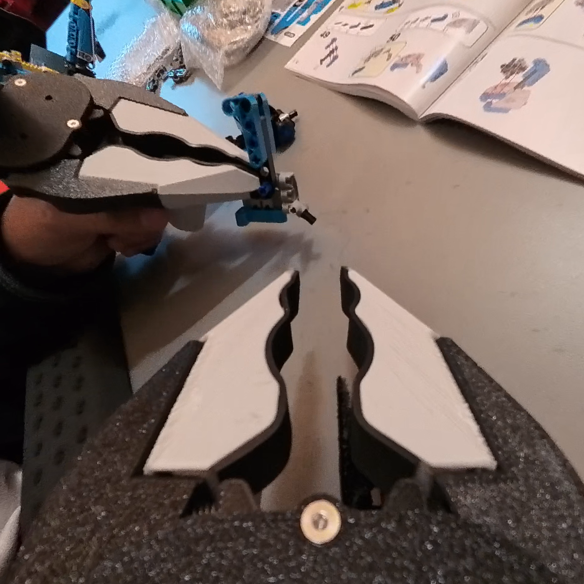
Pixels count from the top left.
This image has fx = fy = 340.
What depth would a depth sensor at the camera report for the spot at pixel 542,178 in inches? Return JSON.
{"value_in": 6.1}
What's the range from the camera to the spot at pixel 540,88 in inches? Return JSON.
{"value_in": 6.5}
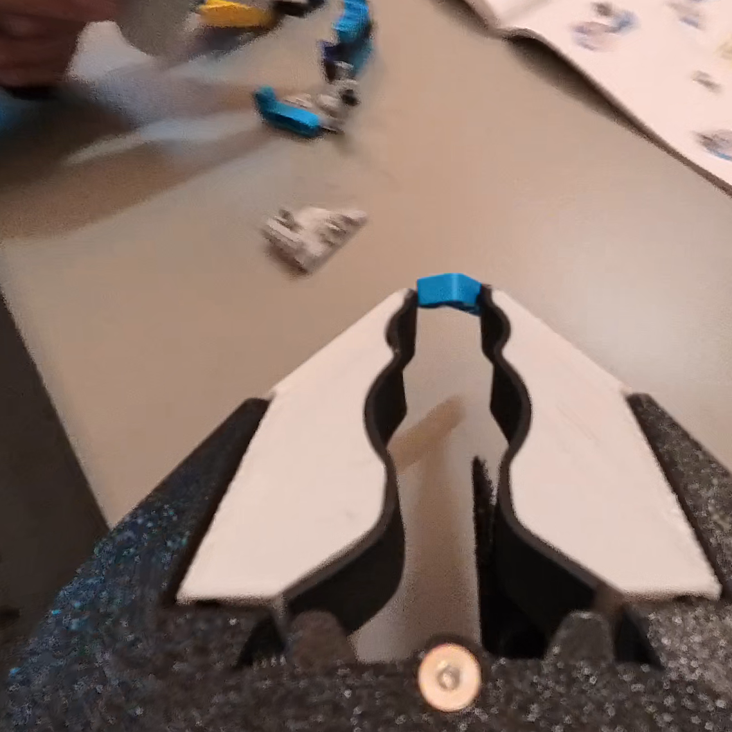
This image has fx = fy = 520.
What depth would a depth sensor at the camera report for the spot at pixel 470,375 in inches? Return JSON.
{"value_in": 7.9}
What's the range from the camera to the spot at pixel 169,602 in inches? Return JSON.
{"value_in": 2.7}
